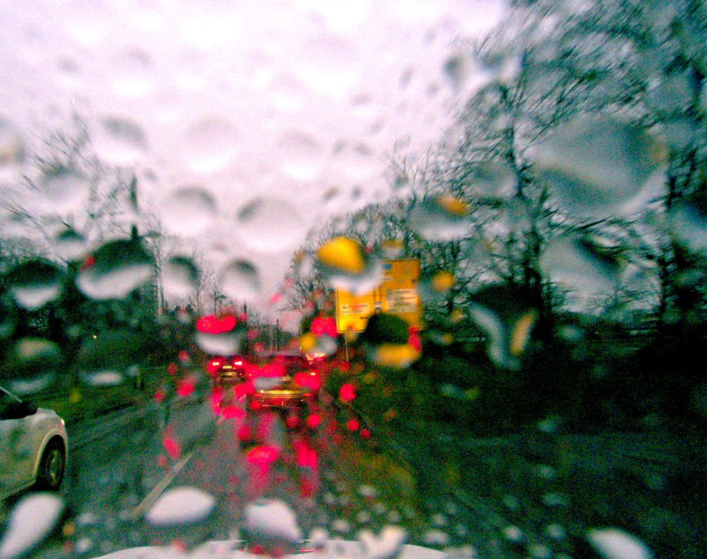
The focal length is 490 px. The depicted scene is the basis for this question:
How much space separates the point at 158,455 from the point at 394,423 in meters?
5.22

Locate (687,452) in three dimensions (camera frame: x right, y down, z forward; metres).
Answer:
(4.16, 2.21, 6.88)

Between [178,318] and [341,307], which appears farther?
[178,318]

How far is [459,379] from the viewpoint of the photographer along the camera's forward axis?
20.6 metres

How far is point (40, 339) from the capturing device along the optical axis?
53.5 meters

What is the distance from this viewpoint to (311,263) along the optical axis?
21.3 m

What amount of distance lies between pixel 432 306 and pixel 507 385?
5.46 meters

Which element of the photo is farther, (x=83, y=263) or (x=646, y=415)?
(x=83, y=263)

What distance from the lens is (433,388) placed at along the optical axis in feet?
54.9

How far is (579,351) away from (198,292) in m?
24.2

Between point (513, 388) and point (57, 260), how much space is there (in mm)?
13579

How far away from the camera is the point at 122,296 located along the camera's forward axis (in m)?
41.3

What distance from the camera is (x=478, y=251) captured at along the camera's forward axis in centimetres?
2106

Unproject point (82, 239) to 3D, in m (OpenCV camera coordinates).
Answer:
(-7.63, -1.17, 13.02)

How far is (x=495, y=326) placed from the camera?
820 inches

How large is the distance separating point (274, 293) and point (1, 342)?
132 ft

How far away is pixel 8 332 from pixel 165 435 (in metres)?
51.7

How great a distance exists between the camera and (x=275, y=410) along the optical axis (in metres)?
11.1

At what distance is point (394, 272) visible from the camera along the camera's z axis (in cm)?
2144

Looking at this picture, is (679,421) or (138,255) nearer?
(679,421)

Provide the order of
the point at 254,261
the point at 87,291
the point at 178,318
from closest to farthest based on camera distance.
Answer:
the point at 254,261
the point at 87,291
the point at 178,318

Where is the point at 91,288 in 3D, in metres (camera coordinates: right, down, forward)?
(-19.11, 0.42, 33.33)

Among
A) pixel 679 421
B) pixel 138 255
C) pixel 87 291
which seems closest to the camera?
pixel 679 421
